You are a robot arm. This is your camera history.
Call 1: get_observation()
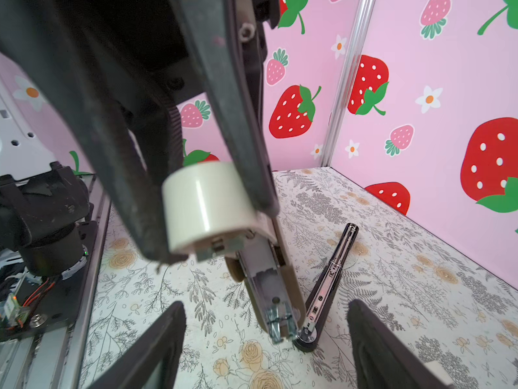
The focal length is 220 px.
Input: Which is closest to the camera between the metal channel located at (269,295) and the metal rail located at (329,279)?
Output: The metal channel.
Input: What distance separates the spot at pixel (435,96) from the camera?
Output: 53.7 cm.
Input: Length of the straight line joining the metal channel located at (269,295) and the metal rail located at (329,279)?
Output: 28.2 cm.
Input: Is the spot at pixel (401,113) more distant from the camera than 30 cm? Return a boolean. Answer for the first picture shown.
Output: True
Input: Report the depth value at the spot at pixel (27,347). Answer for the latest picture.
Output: 26.3 cm.
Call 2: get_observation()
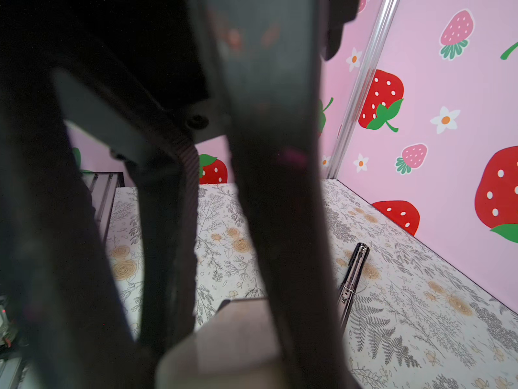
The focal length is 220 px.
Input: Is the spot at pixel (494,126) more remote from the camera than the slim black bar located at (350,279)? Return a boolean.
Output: True
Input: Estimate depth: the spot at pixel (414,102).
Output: 60.5 cm.
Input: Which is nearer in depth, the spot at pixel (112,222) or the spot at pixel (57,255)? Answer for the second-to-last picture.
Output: The spot at pixel (57,255).
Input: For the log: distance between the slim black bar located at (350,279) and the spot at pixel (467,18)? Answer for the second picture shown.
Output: 63.9 cm.
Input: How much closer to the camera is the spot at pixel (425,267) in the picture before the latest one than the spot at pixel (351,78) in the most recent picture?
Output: 27.7 cm.
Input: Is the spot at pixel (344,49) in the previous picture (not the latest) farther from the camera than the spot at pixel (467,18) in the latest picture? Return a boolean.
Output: True
